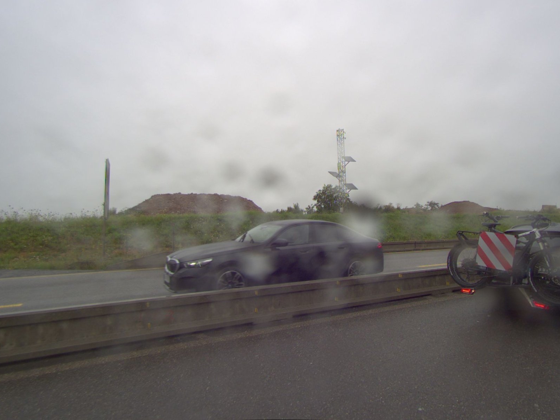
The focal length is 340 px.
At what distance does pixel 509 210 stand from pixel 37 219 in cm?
2312

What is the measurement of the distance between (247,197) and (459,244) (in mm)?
34395

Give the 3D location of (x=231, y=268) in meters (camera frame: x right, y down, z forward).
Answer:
(-0.97, 1.12, 6.88)

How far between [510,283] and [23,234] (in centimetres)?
1949

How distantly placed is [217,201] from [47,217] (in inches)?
627

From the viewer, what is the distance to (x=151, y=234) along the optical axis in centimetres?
1871

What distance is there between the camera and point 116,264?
10.8m

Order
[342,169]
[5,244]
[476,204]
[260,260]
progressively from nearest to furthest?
1. [476,204]
2. [260,260]
3. [5,244]
4. [342,169]

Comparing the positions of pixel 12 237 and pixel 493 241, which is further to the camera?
pixel 12 237

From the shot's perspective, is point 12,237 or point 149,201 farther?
point 149,201

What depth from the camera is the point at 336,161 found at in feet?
135

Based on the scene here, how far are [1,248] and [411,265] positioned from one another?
699 inches

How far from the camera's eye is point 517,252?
4516 mm

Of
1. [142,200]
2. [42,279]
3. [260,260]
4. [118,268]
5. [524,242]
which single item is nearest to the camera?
[524,242]

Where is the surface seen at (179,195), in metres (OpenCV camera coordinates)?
(-9.66, -1.34, 33.06)

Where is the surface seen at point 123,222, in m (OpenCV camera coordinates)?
(-8.75, 0.67, 19.35)

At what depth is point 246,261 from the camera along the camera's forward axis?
6820 mm

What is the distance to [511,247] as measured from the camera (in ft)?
14.9

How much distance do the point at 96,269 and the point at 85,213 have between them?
1291 cm

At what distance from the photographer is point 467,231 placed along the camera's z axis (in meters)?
4.91

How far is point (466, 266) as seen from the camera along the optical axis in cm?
483

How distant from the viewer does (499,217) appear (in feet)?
15.5
